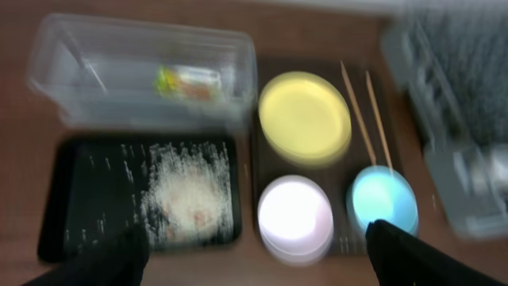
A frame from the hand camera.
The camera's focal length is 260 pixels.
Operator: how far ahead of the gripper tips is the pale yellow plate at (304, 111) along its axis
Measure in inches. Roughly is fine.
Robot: 17 in
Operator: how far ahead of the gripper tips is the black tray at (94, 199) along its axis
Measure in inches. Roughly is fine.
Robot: 10 in
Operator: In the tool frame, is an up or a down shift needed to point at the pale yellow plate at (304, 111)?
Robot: down
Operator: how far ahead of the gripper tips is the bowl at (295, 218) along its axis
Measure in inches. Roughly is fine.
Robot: 10 in
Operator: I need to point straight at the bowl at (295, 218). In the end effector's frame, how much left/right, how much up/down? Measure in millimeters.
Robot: right 66 mm, down 227 mm
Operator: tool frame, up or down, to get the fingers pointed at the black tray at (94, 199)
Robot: down
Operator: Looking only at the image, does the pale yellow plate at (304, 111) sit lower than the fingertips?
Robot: no
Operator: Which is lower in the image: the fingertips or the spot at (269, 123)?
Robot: the fingertips
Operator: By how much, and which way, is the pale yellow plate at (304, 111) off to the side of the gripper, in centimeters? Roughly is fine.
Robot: right 10 cm
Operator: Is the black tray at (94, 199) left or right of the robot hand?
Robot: left
